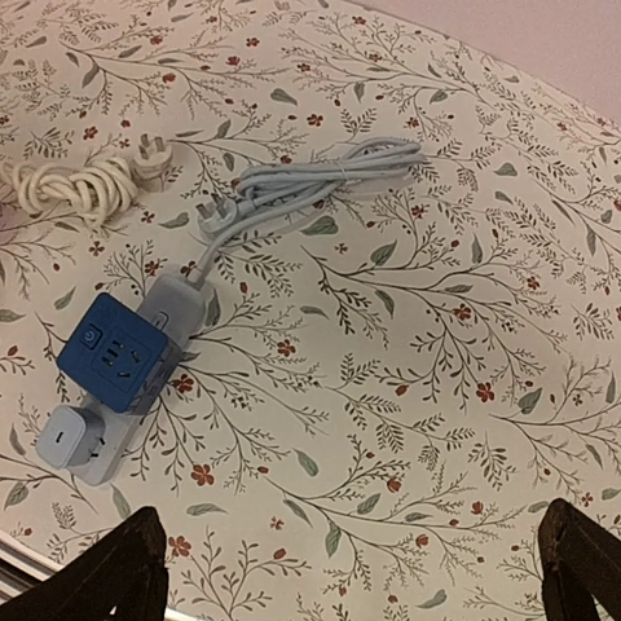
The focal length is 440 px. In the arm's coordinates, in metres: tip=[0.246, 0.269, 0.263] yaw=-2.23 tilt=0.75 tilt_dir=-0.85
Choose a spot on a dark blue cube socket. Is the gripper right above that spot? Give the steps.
Dark blue cube socket: pixel (117, 356)
Spot straight below the gripper: (294, 471)
Error right in the picture ≈ -0.117 m
Error up in the picture ≈ 0.070 m
Picture right, in the arm's axes = (cos(yaw), sin(yaw)) = (cos(-2.23), sin(-2.23)) = (-0.612, -0.790)
Picture up, in the arm's axes = (-sin(yaw), cos(yaw)) = (0.790, -0.612)
Move = error right * picture right + error up * picture up = -0.117 * (-0.612, -0.790) + 0.070 * (0.790, -0.612) = (0.127, 0.050) m
New position = tip + move = (0.246, 0.269) + (0.127, 0.050) = (0.373, 0.319) m
Distance to move = sqrt(0.127^2 + 0.050^2) = 0.136 m
Lined up (within 0.02 m)? 0.136 >= 0.02, so no
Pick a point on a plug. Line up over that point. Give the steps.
Plug: pixel (70, 439)
Spot straight below the gripper: (294, 471)
Error right in the picture ≈ -0.154 m
Error up in the picture ≈ 0.016 m
Picture right, in the arm's axes = (cos(yaw), sin(yaw)) = (cos(-2.23), sin(-2.23)) = (-0.612, -0.790)
Picture up, in the arm's axes = (-sin(yaw), cos(yaw)) = (0.790, -0.612)
Move = error right * picture right + error up * picture up = -0.154 * (-0.612, -0.790) + 0.016 * (0.790, -0.612) = (0.107, 0.112) m
New position = tip + move = (0.246, 0.269) + (0.107, 0.112) = (0.353, 0.381) m
Distance to move = sqrt(0.107^2 + 0.112^2) = 0.155 m
Lined up to begin with (within 0.02 m)? 0.155 >= 0.02, so no
